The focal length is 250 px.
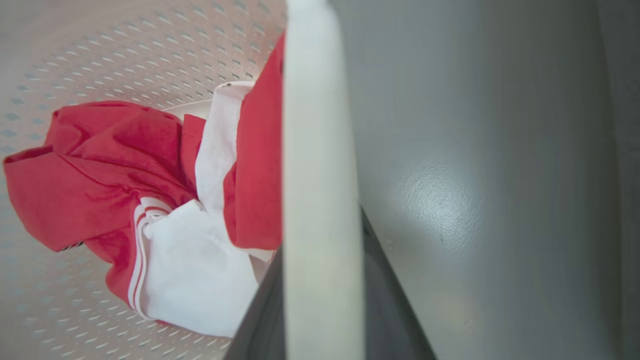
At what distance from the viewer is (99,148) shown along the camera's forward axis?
0.175m

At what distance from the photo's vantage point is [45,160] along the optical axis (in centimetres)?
16.5

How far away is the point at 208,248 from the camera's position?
0.543 feet

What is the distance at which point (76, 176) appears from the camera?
0.173 m
